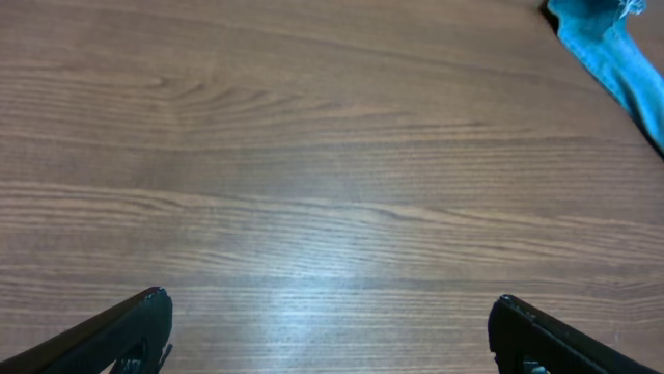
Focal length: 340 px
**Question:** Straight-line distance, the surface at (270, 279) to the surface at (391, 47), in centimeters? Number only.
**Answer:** 32.6

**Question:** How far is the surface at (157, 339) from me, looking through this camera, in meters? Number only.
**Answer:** 0.089

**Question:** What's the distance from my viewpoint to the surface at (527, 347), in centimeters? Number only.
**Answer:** 7.8

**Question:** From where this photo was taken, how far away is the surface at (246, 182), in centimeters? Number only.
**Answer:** 30.8

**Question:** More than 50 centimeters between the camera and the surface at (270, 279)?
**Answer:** No.

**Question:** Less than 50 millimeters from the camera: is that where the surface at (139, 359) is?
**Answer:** No.

